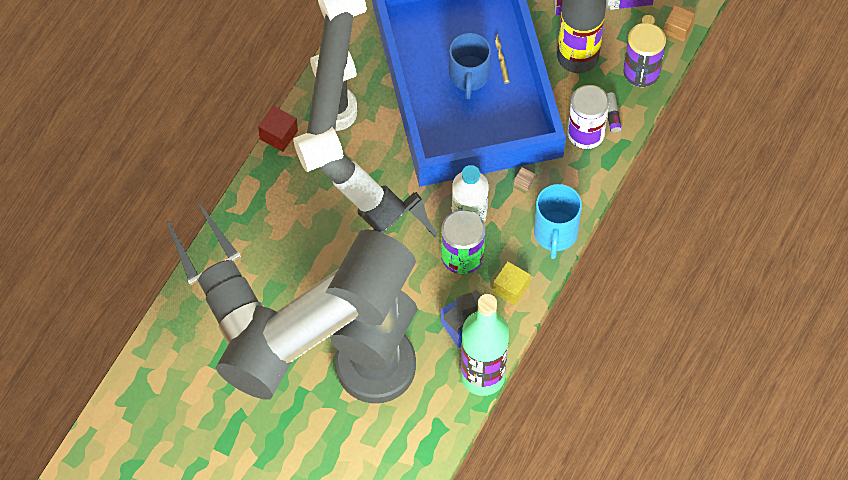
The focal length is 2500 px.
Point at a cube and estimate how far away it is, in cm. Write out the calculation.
Pixel: (511, 283)
Edge pixels: (503, 297), (520, 269)
Size in pixels = √((520 − 503)² + (297 − 269)²) = 33 px
Physical size ≈ 5.6 cm
Distance from the camera = focal length × physical size ÷ size in pixels = 2500 × 5.6 ÷ 33 = 424.2 cm
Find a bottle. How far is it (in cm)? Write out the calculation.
Pixel: (470, 192)
Edge pixels: (452, 194), (487, 194)
Size in pixels = 487 − 452 = 35 px
Physical size ≈ 5.9 cm
Distance from the camera = focal length × physical size ÷ size in pixels = 2500 × 5.9 ÷ 35 = 421.4 cm
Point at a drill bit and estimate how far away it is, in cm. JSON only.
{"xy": [502, 61], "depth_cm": 445.3}
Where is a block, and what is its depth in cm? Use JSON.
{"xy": [524, 179], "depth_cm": 433.8}
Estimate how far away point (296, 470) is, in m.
4.137
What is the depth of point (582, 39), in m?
4.349
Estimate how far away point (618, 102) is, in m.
4.433
